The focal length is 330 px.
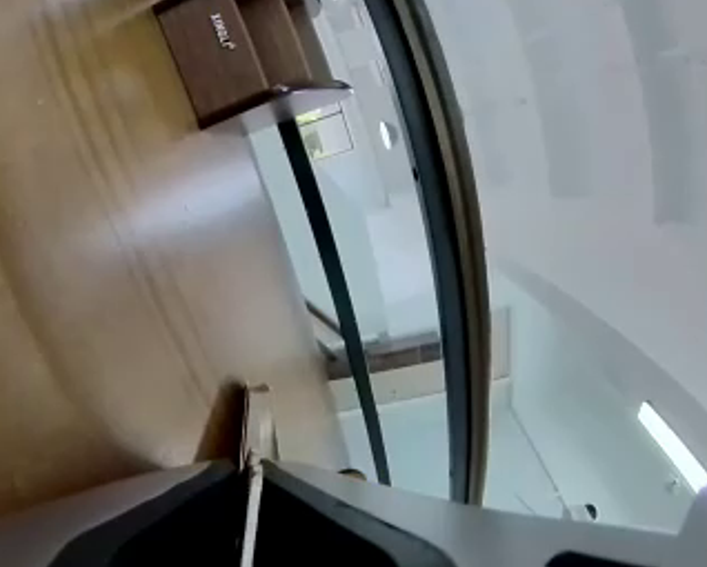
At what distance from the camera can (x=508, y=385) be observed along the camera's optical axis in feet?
12.626

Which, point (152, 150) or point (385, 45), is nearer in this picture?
point (152, 150)

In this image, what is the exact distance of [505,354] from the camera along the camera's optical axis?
3.720 m

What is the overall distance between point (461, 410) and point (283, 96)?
64.9cm

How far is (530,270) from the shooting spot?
8.885 ft

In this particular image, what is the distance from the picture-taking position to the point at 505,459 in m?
3.307

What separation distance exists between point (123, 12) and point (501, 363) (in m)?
4.167

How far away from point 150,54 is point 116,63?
56 mm

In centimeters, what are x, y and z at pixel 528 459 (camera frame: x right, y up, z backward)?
(186.0, -171.3, -323.8)

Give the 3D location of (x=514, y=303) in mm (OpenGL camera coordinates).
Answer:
(1651, -191, -3511)

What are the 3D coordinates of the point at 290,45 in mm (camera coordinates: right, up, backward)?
(-39, 194, -241)

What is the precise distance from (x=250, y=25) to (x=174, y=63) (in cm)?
7.5

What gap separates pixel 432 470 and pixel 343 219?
9.230 feet

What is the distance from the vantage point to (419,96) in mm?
464

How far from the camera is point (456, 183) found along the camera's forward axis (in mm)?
506

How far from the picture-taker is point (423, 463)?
3.481 metres

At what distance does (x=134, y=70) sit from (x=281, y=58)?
140 millimetres

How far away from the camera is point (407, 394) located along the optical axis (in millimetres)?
3903

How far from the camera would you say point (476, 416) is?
67.5 cm

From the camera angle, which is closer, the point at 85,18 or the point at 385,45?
the point at 85,18
